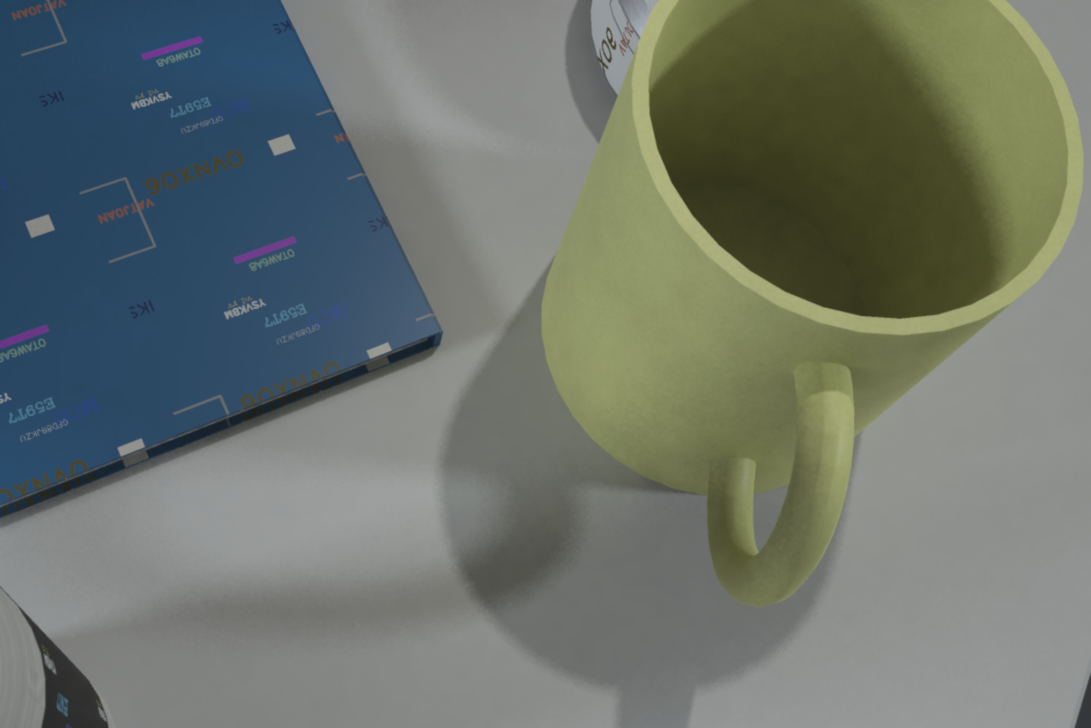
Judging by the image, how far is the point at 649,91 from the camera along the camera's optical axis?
29.2cm

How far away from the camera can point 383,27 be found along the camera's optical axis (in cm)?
36.1

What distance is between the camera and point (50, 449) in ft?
0.981

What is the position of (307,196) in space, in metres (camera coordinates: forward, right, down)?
(0.330, -0.056, -0.040)

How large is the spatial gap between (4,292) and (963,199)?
0.690 ft

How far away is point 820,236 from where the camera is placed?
35.5 cm

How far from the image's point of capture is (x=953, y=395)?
0.349m

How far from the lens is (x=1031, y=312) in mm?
362

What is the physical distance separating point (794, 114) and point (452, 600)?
136 mm

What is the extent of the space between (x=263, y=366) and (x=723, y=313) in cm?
11.6

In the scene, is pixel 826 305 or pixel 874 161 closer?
pixel 874 161

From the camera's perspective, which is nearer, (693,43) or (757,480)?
(693,43)

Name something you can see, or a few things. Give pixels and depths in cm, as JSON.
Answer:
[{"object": "mug", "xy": [821, 205], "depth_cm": 34.7}]

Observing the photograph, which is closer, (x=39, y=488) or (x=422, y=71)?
(x=39, y=488)

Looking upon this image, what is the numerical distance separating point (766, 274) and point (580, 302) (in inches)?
2.79

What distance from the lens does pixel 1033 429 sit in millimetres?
350

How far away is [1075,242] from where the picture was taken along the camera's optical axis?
0.372 m

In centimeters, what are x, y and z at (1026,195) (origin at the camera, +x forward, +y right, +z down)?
(27.1, 9.3, -3.3)
